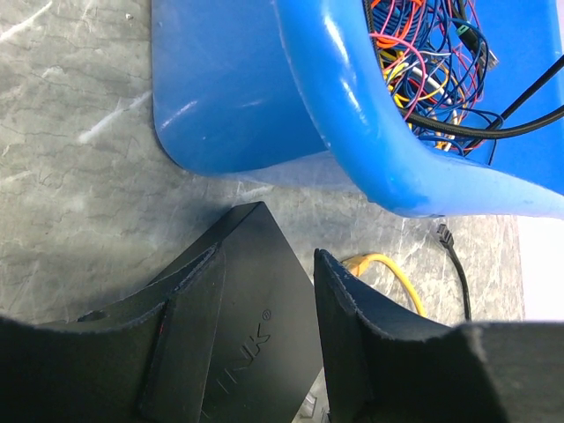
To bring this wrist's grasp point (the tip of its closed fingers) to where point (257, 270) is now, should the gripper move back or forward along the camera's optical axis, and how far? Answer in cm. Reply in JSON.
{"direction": "forward", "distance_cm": 2.0}

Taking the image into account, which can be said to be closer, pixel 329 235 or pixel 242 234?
pixel 242 234

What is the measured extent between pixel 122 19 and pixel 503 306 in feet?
2.110

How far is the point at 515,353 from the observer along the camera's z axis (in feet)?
0.104

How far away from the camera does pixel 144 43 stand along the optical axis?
0.166 metres

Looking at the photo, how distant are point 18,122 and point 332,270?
0.128 metres

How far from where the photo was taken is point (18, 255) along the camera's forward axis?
0.124 meters

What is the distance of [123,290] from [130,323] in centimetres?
9.1

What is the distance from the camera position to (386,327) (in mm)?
69

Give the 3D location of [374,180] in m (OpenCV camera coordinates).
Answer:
(0.018, -0.007, 0.067)

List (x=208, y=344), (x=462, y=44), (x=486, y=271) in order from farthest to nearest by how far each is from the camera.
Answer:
1. (x=486, y=271)
2. (x=462, y=44)
3. (x=208, y=344)

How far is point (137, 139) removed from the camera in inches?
6.27

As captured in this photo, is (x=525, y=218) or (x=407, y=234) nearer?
(x=407, y=234)

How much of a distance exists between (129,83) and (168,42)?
26 millimetres

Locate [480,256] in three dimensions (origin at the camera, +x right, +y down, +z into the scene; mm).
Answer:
(293, 63, 501)

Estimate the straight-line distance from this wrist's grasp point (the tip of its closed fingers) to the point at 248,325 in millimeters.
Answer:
38

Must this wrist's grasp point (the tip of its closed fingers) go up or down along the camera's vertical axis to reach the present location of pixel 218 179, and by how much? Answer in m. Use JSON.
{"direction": "up", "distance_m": 0.037}

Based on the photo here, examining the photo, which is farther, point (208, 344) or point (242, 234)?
point (242, 234)

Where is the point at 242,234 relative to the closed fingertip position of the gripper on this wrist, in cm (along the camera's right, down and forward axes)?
(-1.2, -0.8, 1.6)

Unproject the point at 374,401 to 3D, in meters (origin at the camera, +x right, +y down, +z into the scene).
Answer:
(0.017, 0.034, 0.062)

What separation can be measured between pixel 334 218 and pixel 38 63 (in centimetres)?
19.5

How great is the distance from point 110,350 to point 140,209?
113mm

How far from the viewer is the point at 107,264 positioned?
0.145 metres

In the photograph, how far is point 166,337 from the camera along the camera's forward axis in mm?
79

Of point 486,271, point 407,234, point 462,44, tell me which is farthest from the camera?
point 486,271

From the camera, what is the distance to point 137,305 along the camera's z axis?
8.3 cm

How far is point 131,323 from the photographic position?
0.220ft
